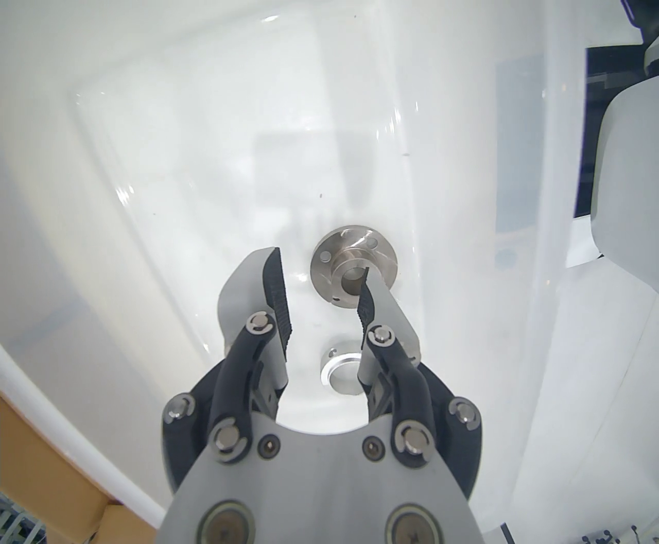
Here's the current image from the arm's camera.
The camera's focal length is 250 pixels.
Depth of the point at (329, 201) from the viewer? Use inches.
Approx. 5.9 inches
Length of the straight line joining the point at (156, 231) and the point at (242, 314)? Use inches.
Approx. 4.3 inches
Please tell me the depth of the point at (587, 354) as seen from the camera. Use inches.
Approx. 41.4 inches
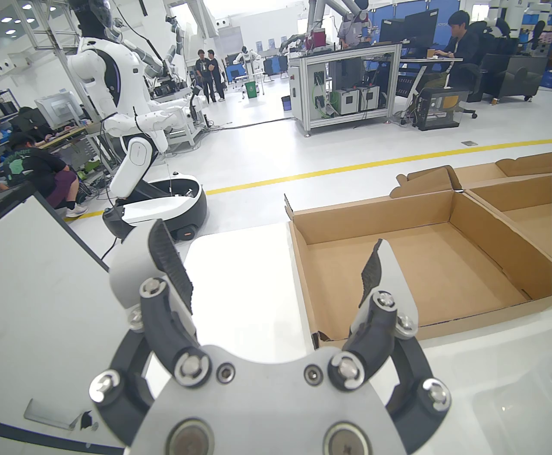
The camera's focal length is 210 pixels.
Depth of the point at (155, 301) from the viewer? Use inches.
Approx. 3.0 inches
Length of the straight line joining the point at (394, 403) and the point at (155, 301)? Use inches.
Approx. 3.6 inches
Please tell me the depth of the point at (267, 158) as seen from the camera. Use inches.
Approx. 100.0 inches
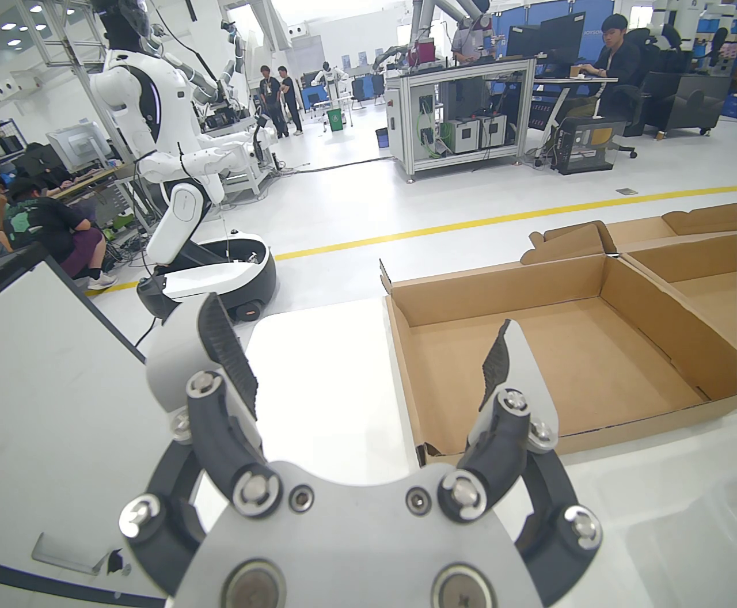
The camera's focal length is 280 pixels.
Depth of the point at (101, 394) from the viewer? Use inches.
Approx. 17.5 inches
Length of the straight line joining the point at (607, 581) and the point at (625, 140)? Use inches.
Approx. 178.7 inches
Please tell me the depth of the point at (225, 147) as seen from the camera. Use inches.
Approx. 40.7 inches
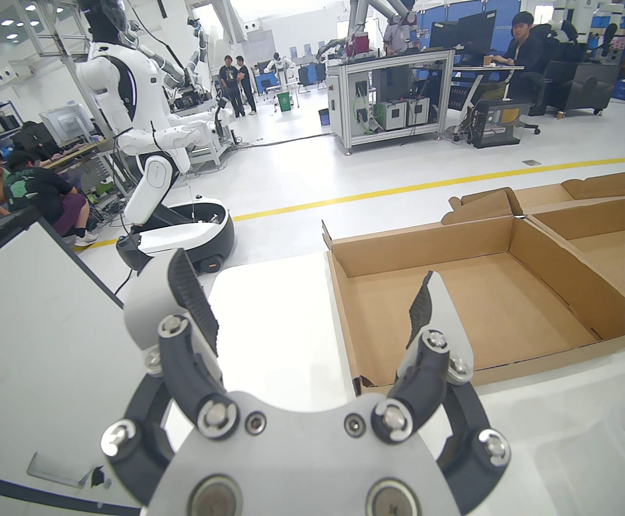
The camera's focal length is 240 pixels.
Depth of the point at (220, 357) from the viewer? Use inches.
Approx. 13.5 inches
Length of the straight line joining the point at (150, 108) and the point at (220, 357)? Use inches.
Approx. 52.4 inches
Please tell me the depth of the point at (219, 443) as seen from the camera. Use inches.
Approx. 2.2 inches
